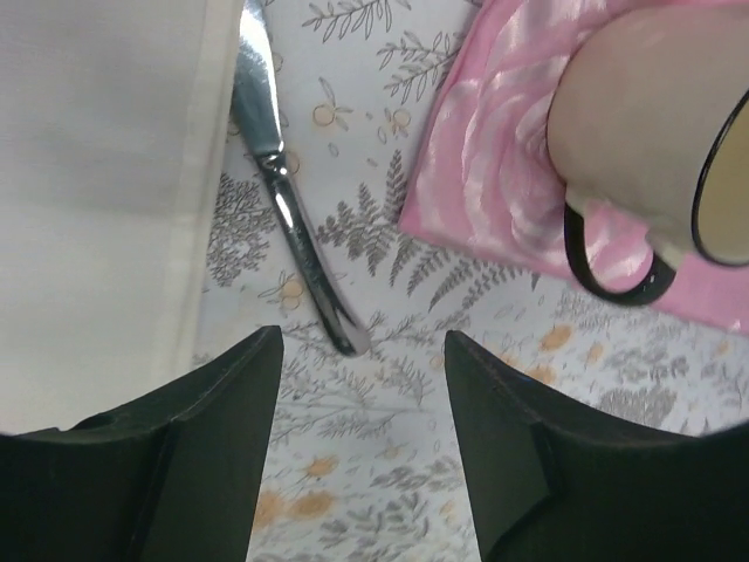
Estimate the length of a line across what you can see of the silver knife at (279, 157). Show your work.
Real span ≈ 15.5 cm
Edges: (240, 35), (342, 354)
Span in pixels = √((342 - 240)² + (354 - 35)²) = 335 px
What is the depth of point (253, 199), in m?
0.191
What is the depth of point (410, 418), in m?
0.294
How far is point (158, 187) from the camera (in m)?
0.172
